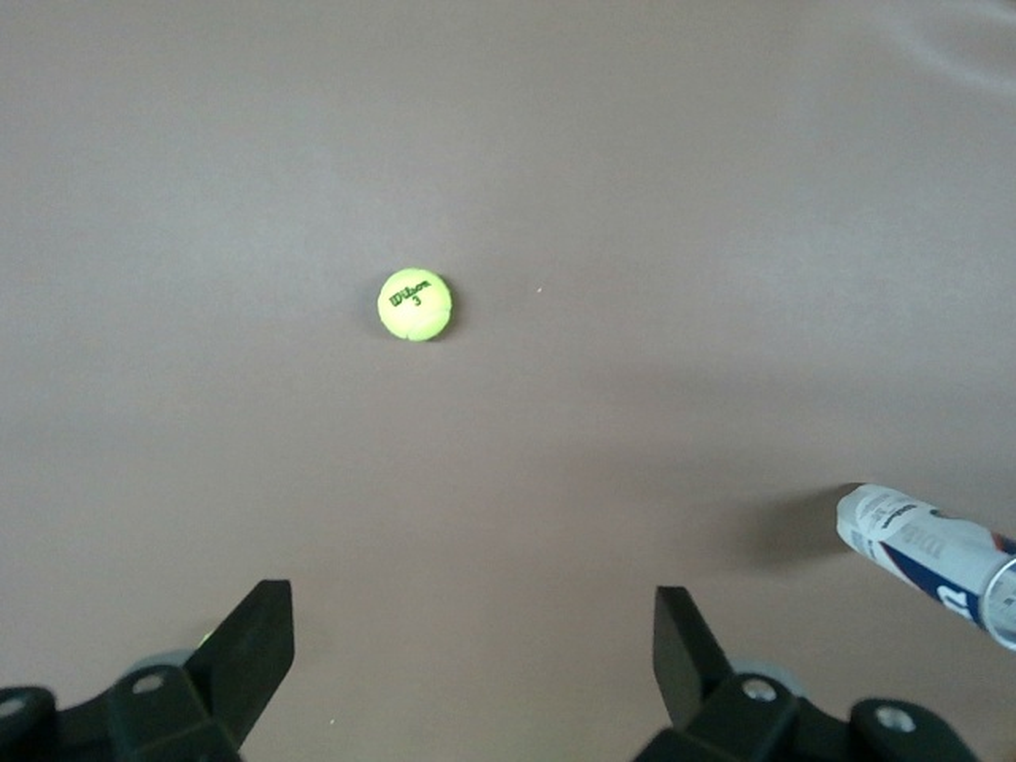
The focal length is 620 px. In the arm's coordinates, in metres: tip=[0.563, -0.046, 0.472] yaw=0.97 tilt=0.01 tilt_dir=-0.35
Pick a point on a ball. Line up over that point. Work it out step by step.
Ball: pixel (415, 302)
Spot straight below the gripper: (502, 403)
Error right in the picture ≈ -0.078 m
Error up in the picture ≈ 0.103 m
Picture right, in the arm's axes = (cos(yaw), sin(yaw)) = (cos(0.97), sin(0.97)) = (0.565, 0.825)
Picture up, in the arm's axes = (-sin(yaw), cos(yaw)) = (-0.825, 0.565)
Move = error right * picture right + error up * picture up = -0.078 * (0.565, 0.825) + 0.103 * (-0.825, 0.565) = (-0.129, -0.006) m
New position = tip + move = (0.563, -0.046) + (-0.129, -0.006) = (0.434, -0.052) m
Distance to move = sqrt((-0.129)^2 + (-0.006)^2) = 0.129 m
Lined up to begin with (within 0.02 m)? 0.129 >= 0.02, so no
